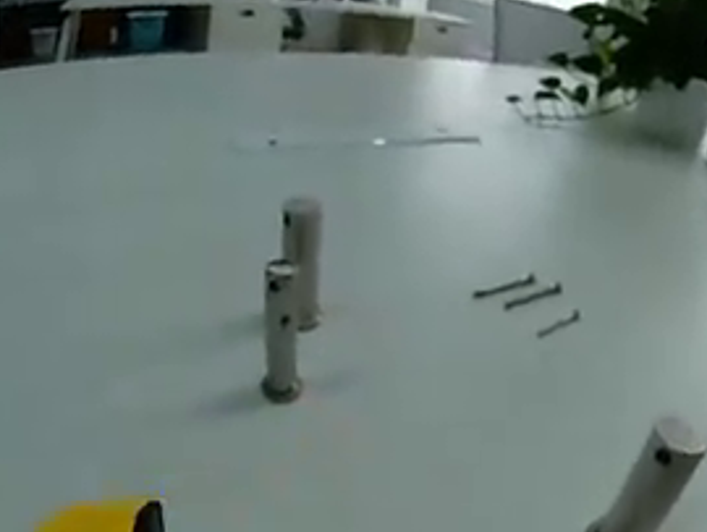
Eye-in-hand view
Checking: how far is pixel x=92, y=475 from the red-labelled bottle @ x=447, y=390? No red-labelled bottle visible.
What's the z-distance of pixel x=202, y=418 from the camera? 224 mm.
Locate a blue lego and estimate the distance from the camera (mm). No blue lego visible.
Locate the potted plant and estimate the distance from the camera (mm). x=679, y=30, 713 mm
